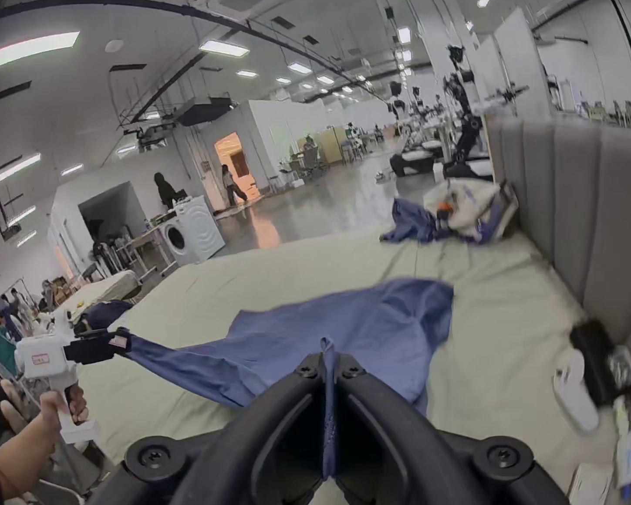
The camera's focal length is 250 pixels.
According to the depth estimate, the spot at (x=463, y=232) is 699 millimeters from the camera.
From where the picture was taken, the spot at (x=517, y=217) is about 594 millimeters away.
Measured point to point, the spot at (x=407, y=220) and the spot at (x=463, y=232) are 238 millimeters apart.
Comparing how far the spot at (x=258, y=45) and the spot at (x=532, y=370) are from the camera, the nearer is the spot at (x=532, y=370).
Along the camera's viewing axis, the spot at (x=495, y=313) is 403 millimeters out.
